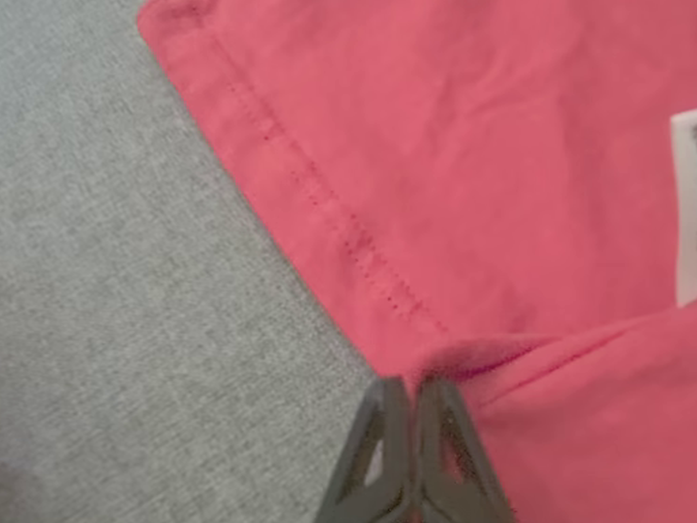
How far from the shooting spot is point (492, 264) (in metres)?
0.140

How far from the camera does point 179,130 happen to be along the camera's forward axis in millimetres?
185

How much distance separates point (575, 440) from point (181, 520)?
7.7 centimetres

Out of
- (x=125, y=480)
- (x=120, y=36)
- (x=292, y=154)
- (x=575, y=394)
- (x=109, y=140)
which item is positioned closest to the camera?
(x=575, y=394)

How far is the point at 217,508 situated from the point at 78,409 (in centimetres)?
4.0

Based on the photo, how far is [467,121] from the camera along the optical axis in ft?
0.522

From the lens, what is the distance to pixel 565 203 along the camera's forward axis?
14.2 cm

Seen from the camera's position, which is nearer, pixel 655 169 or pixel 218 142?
pixel 655 169

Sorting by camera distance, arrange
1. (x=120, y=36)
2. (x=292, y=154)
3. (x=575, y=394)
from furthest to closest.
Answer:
(x=120, y=36), (x=292, y=154), (x=575, y=394)

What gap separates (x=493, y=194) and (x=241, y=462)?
78mm

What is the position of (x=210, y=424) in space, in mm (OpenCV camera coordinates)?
(-28, 34, 139)

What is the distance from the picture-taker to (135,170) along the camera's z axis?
0.181m

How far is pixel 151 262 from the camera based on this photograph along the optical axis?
0.164 m

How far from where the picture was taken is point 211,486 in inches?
5.21

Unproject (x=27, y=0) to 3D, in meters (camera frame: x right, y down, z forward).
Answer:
(-0.112, -0.091, 0.244)

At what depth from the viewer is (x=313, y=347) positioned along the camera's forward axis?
142 mm

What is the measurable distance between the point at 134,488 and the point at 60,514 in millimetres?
16

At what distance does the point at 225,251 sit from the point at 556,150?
8.0 centimetres

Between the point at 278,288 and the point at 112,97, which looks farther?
the point at 112,97

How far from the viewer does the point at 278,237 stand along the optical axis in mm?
154

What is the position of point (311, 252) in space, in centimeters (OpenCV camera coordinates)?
(-0.8, -0.2, 15.0)

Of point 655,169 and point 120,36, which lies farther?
point 120,36
